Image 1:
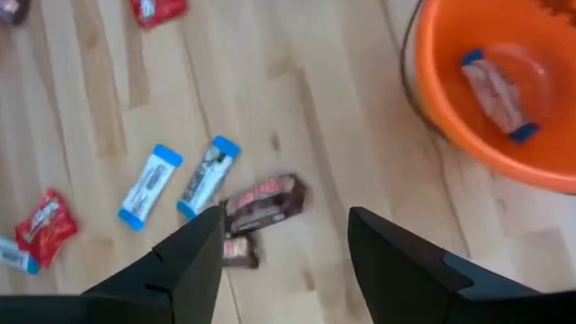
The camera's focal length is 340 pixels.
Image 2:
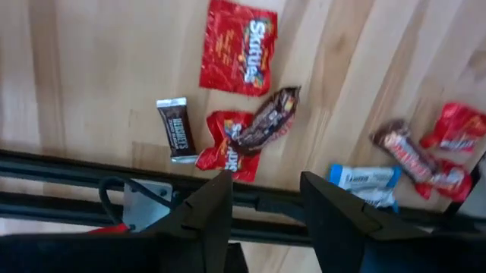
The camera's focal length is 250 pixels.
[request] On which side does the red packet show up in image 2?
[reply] Right
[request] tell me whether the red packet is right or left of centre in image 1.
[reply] Left
